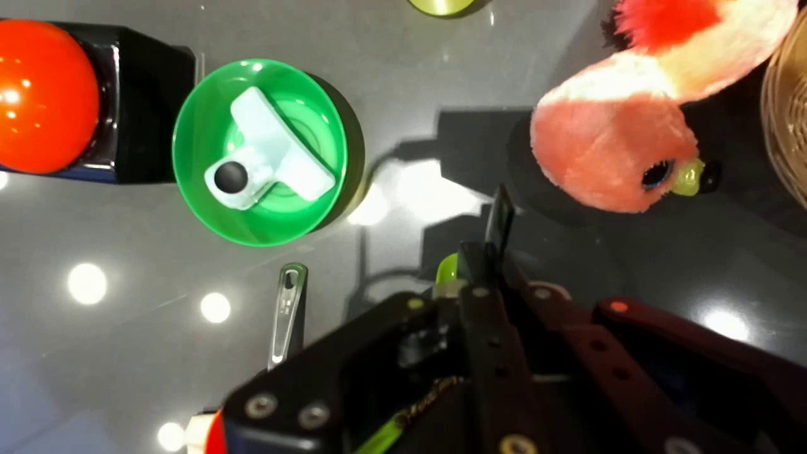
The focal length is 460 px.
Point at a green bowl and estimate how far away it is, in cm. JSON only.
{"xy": [284, 216], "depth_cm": 34.6}
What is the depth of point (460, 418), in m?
0.085
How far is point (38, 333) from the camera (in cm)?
40.5
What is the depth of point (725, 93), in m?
0.298
